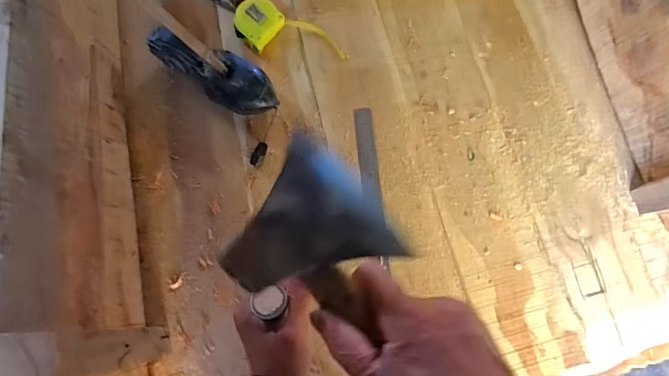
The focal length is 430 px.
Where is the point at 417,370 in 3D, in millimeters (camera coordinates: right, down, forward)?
(43, 95, 229)

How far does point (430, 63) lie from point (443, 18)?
92 mm

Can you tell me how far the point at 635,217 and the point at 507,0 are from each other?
0.41 m

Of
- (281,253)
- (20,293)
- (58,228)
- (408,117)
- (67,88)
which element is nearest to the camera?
(281,253)

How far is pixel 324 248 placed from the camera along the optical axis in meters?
0.23

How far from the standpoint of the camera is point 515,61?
2.346 ft

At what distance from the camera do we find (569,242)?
2.151 ft

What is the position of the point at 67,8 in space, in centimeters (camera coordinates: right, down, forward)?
(-35.8, -24.2, 56.6)

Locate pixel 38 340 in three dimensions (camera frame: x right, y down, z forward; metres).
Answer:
(-0.257, 0.132, 0.369)

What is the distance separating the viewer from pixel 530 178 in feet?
2.20

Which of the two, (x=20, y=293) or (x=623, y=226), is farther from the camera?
(x=623, y=226)

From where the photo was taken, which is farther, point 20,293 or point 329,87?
point 329,87

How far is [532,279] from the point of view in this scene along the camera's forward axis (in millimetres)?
635

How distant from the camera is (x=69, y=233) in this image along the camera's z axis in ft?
1.54

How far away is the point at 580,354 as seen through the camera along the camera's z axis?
24.61 inches

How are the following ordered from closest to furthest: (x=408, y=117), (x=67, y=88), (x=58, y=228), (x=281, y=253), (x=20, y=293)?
(x=281, y=253)
(x=20, y=293)
(x=58, y=228)
(x=67, y=88)
(x=408, y=117)

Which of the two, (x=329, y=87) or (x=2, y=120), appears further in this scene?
(x=329, y=87)

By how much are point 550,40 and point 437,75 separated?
0.677ft

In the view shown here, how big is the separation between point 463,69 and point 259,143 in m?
0.34

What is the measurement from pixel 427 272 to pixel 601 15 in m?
0.48

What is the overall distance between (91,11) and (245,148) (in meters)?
0.29

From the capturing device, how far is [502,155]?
0.67m

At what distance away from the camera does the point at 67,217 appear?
474 mm
